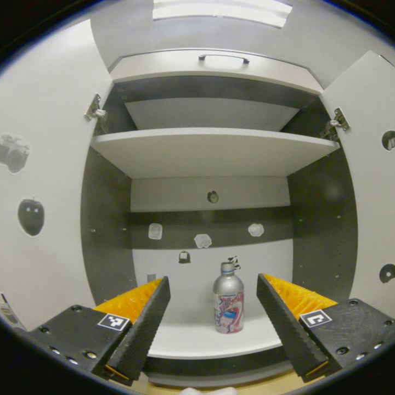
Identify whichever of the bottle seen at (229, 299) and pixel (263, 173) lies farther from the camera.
Pixel (263, 173).
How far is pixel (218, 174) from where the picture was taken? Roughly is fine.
48 centimeters.
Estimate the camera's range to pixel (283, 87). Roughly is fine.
27 centimeters.
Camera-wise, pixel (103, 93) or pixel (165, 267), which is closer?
Pixel (103, 93).
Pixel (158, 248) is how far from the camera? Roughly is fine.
45 centimeters.
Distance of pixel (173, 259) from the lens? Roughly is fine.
45 centimeters.
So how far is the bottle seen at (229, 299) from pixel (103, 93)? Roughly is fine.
48 centimeters.
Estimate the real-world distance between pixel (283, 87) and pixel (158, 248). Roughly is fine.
54 centimeters.
